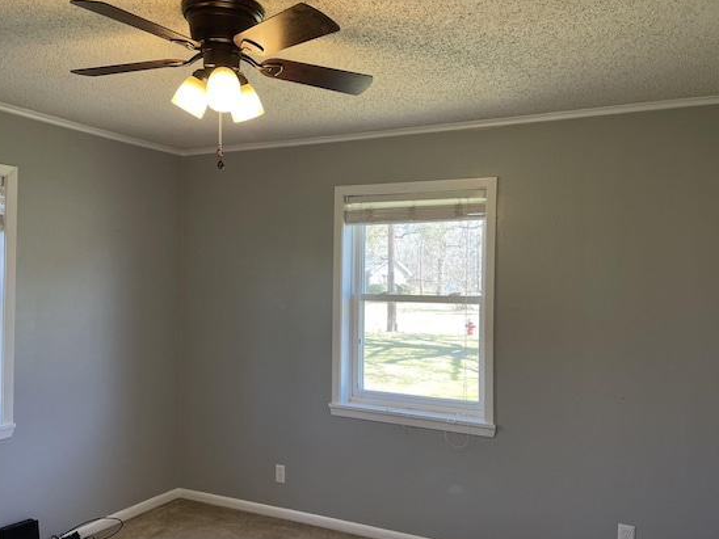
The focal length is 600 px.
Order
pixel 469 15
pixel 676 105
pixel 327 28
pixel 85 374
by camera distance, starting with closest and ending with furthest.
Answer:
pixel 327 28
pixel 469 15
pixel 676 105
pixel 85 374

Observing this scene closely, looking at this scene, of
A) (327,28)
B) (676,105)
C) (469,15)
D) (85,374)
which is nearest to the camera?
(327,28)

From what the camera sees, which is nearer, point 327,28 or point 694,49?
point 327,28

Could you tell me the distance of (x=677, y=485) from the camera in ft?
9.71

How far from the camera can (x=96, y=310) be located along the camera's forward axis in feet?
12.1

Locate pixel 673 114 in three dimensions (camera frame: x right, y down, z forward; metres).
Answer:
(1.52, -0.75, 2.99)

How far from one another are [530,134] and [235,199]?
1.95m

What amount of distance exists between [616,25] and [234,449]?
10.9ft

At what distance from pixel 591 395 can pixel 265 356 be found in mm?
1996

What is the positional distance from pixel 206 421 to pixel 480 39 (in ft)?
10.2

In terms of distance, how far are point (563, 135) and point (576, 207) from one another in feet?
1.27

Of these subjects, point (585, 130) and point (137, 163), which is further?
point (137, 163)

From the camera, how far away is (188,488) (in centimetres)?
422

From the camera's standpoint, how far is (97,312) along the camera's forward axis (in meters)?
3.69

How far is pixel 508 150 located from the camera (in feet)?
10.9

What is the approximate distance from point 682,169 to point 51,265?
11.0 ft

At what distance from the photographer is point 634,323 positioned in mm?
3054

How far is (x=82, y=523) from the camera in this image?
3535 mm

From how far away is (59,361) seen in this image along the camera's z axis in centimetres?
344

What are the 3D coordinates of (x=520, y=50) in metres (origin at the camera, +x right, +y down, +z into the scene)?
(0.60, -0.82, 2.30)

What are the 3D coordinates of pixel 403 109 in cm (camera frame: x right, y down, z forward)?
(23, -83, 315)

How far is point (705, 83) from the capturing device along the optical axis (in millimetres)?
2676

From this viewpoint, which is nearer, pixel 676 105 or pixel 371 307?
pixel 676 105
